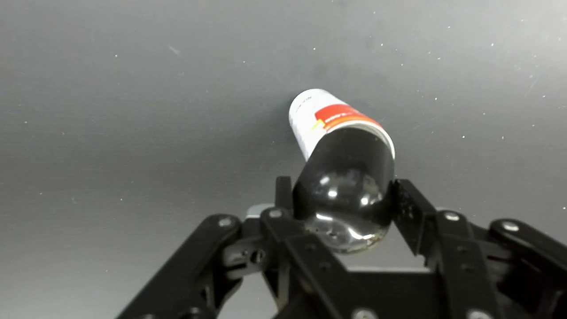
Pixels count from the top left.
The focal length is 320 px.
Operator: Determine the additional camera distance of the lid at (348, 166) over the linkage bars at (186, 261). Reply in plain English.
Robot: 5.9 centimetres.
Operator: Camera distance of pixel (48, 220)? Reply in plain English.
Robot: Estimated at 35.0 centimetres.
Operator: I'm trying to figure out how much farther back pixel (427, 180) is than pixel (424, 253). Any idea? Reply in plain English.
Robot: The gap is 24.1 centimetres.
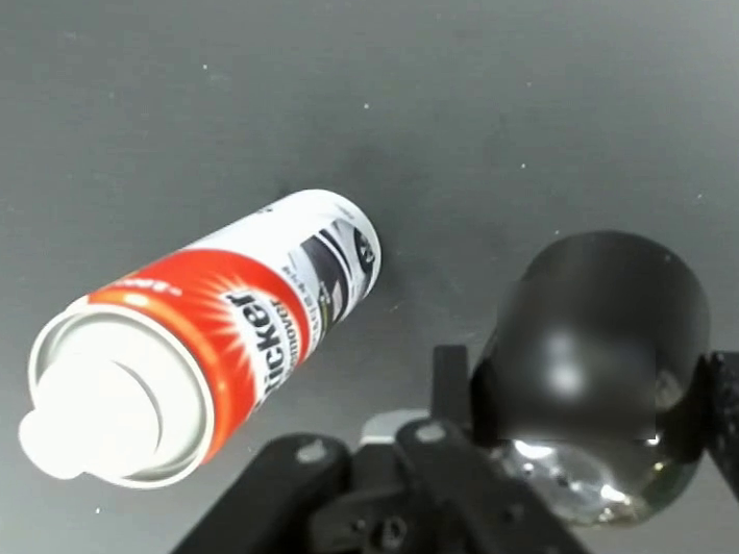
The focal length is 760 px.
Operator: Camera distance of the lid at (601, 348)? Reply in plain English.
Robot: Estimated at 14.6 centimetres.
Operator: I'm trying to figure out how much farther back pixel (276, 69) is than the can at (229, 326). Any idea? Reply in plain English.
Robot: The gap is 10.5 centimetres.
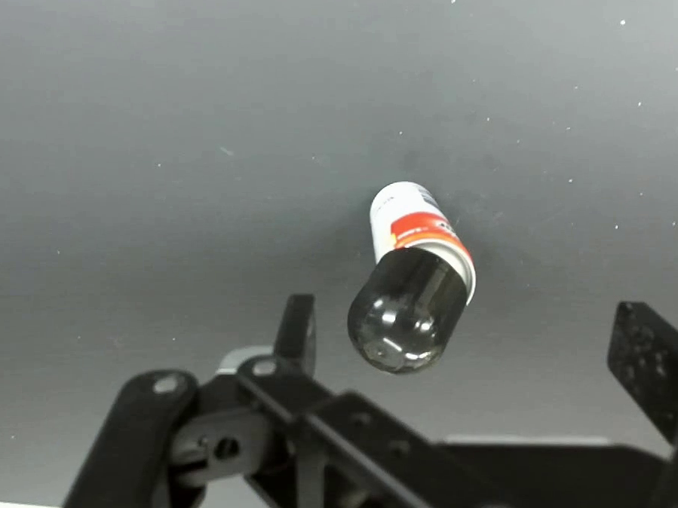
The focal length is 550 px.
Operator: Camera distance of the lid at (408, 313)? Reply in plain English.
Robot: Estimated at 26.5 centimetres.
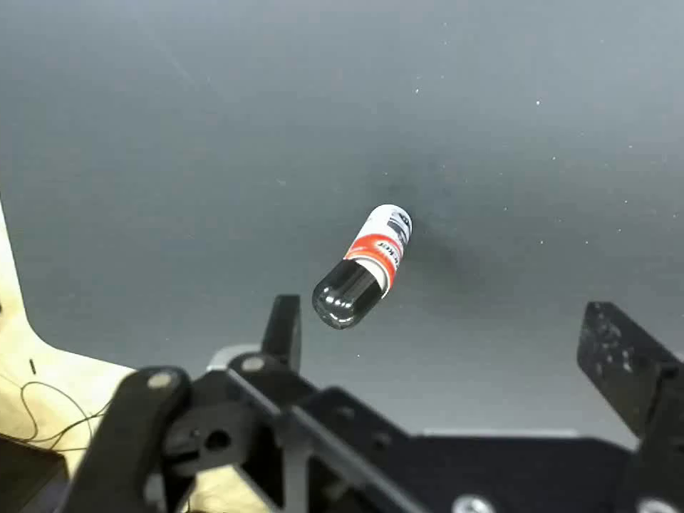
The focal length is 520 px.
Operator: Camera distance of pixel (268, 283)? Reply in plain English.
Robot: Estimated at 70.3 centimetres.
